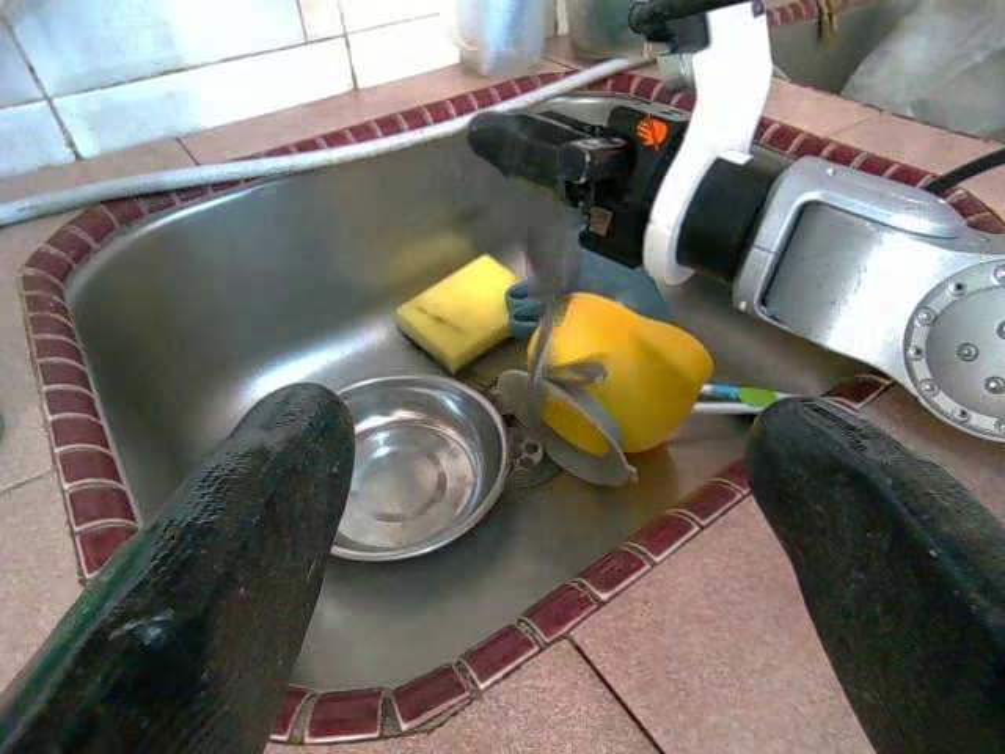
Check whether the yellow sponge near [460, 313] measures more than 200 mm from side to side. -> no
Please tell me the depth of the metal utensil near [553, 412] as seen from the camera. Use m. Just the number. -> 0.375
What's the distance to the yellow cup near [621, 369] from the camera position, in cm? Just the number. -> 33.9
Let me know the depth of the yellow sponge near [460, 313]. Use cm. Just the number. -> 47.1
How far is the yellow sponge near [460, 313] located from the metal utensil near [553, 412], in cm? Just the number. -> 13.2
